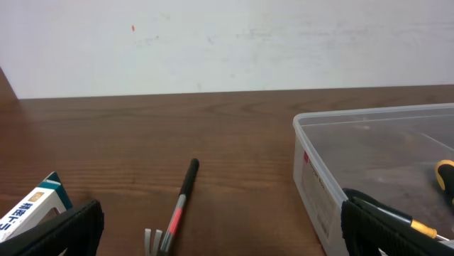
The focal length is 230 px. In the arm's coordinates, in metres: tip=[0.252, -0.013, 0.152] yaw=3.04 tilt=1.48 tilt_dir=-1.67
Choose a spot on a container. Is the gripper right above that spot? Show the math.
Container: pixel (371, 150)
Spot straight below the gripper: below the picture
Error right in the picture ≈ 0.221 m
Error up in the picture ≈ 0.223 m
Picture right, in the arm's axes = (cos(yaw), sin(yaw)) = (cos(3.04), sin(3.04)) = (-0.995, 0.101)
Picture up, in the arm's axes = (-sin(yaw), cos(yaw)) = (-0.101, -0.995)
Move = error right · picture right + error up · picture up = 0.221 · (-0.995, 0.101) + 0.223 · (-0.101, -0.995) = (-0.242, -0.200) m
Target = tip + move = (0.252, -0.013) + (-0.242, -0.200) = (0.010, -0.213) m
Distance to move = √((-0.242)² + (-0.200)²) = 0.314 m
Lined up (within 0.02 m)? 0.314 ≥ 0.02, so no
